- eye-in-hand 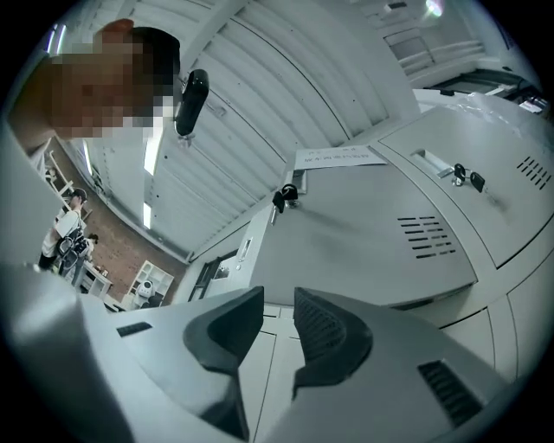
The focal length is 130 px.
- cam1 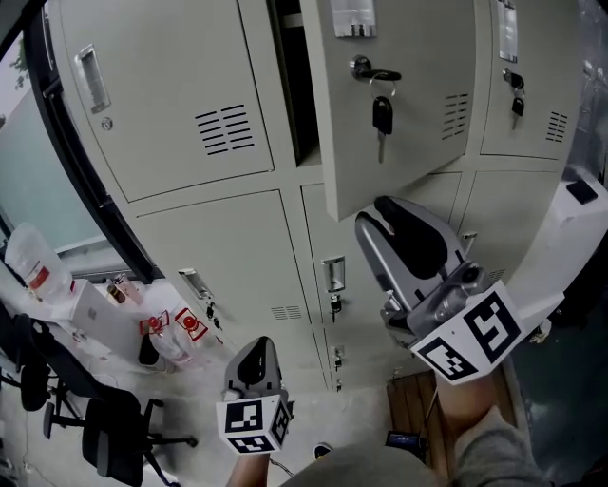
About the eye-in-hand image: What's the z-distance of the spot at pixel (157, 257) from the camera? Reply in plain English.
I'd say 3.18 m.
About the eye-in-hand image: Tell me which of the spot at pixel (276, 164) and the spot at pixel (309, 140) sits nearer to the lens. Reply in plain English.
The nearer one is the spot at pixel (309, 140).
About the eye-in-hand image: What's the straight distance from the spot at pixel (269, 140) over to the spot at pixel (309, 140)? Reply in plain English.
Close to 0.44 m.
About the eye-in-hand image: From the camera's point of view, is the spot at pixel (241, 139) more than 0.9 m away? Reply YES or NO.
YES.
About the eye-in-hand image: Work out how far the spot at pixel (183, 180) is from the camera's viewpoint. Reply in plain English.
That's 1.85 m.
